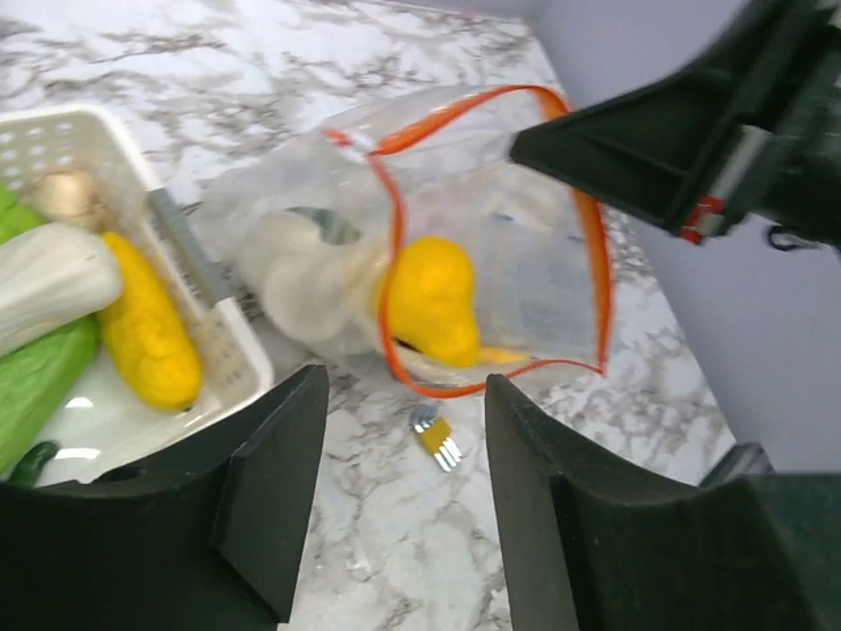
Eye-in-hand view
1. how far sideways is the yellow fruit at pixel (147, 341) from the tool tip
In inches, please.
6.5 in to the left
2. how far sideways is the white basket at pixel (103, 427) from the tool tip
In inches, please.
7.9 in to the left
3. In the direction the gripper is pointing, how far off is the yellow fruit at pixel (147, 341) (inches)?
4.4 in
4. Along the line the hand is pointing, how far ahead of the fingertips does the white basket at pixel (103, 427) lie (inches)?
3.1 in
